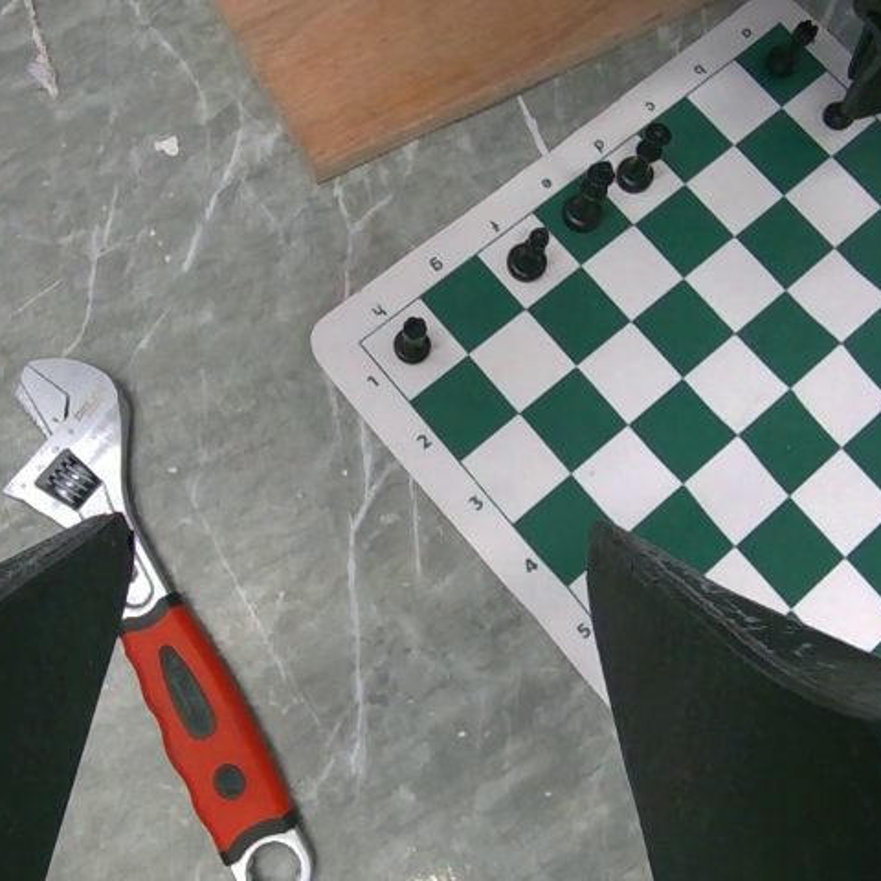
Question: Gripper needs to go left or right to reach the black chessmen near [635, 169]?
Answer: right

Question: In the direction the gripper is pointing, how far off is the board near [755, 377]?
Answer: 18.8 centimeters

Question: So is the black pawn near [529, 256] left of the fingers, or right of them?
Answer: right

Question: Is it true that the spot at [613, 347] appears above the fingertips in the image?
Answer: yes

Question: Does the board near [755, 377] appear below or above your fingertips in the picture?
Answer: above

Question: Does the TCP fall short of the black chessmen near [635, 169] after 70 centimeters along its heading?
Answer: no

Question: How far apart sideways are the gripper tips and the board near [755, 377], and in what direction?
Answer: 18.2 centimeters right

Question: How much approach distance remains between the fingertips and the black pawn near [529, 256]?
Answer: 22.7 centimeters

